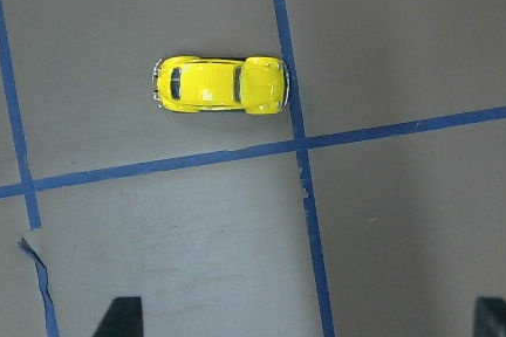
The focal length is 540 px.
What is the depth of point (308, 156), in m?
0.47
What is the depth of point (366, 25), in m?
0.46
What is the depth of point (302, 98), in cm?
46.5
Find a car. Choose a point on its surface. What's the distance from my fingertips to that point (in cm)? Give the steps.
Where the fingertips would meet: pixel (303, 309), depth: about 16.0 cm
Car: pixel (190, 83), depth: about 43.0 cm
Ahead = object depth - fingertip depth = 43.0 - 16.0 = 27.0 cm
Right of the fingertips: about -7.0 cm
Down from the fingertips: about -8.1 cm
Distance = sqrt(ahead^2 + right^2 + down^2) = sqrt(27.0^2 + (-7.0)^2 + (-8.1)^2) = 29.0 cm
